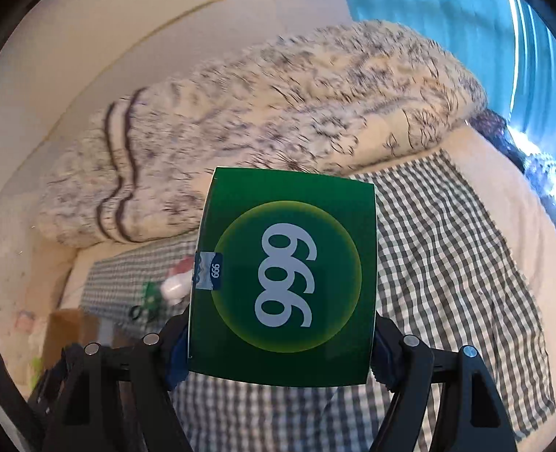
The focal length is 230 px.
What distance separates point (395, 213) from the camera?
338mm

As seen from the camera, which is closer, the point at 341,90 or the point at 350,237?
the point at 350,237

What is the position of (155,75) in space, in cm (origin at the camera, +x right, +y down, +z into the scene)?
(-63.3, -78.1, 83.5)

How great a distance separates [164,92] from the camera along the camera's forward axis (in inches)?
23.32

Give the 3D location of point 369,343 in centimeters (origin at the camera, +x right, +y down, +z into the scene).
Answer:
(3.7, 4.7, 7.6)

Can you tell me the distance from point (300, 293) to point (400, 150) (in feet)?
1.358

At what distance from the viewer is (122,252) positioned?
543 millimetres

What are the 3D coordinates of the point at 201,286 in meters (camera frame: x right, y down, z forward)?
(-0.031, 0.024, 0.086)

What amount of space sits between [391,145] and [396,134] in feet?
0.076

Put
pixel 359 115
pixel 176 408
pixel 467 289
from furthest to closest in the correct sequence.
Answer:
1. pixel 359 115
2. pixel 176 408
3. pixel 467 289

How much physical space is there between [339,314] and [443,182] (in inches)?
15.61

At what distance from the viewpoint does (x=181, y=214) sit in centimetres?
46.3

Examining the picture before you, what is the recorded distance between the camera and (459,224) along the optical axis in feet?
0.900

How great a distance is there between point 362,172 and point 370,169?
0.017 metres

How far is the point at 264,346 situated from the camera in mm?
77

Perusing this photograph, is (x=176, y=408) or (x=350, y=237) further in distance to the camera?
(x=176, y=408)

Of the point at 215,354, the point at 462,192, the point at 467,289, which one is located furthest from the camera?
the point at 462,192

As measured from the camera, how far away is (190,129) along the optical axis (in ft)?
1.936

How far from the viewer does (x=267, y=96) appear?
509 millimetres

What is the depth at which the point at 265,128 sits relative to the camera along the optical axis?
47.0 cm

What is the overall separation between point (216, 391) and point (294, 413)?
4.76 inches
